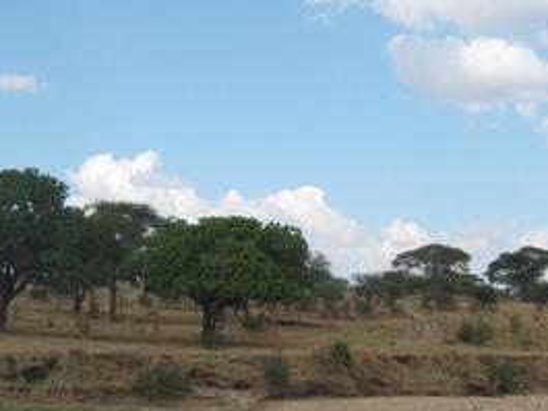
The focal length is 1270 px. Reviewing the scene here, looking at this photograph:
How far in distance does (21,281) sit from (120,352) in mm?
15085

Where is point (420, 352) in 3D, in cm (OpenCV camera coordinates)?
(855, 857, 7362)

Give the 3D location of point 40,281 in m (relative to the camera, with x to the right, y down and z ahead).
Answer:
(-14.42, 4.72, 77.70)

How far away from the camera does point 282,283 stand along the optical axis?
253ft

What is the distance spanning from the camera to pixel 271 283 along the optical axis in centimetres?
7593

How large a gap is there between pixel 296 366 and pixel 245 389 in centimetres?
412

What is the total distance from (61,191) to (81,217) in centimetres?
213

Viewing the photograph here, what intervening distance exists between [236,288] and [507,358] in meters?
16.3

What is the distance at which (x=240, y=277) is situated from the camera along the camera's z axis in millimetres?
75164

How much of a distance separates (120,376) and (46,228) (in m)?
15.8

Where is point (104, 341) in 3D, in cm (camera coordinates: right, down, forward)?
(-981, 789, 7272)

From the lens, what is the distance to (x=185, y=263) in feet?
250

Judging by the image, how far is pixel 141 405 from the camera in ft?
199

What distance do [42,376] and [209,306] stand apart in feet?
54.2

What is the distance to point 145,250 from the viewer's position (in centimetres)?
7864

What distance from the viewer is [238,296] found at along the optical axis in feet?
249

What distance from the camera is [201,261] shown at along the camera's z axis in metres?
75.9

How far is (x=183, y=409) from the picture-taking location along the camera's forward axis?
60.1m
